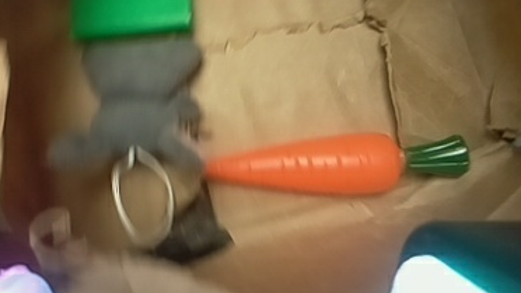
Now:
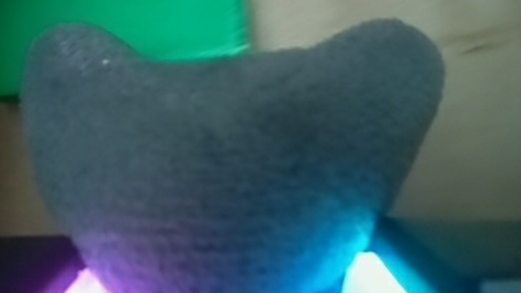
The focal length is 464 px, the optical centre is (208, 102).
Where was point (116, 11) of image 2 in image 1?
[137, 1]
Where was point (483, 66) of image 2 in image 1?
[295, 39]
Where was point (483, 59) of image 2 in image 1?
[296, 36]
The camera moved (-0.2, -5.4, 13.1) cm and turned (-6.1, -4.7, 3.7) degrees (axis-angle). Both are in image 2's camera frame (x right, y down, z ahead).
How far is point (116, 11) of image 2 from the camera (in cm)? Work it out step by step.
In image 1: (137, 1)
Lens distortion: small
Without the rotation = (137, 1) rotated by (6.1, 4.7, -3.7) degrees = (166, -47)
Shift in y = -47 - 11 = -58 px
Pixels from centre = -47 - 102 = -149 px
Depth = (focal length · move down - pixels from centre · move ahead) / shift = (464 · (-5.4) - (-149) · 13.1) / (-58) = (-2505.6 - (-1951.9)) / (-58) = -553.7 / (-58) = 9.5 cm
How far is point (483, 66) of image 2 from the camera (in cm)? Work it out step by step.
In image 1: (295, 39)
Lens distortion: too large to triangulate
Estimated depth ≈ 10.7 cm
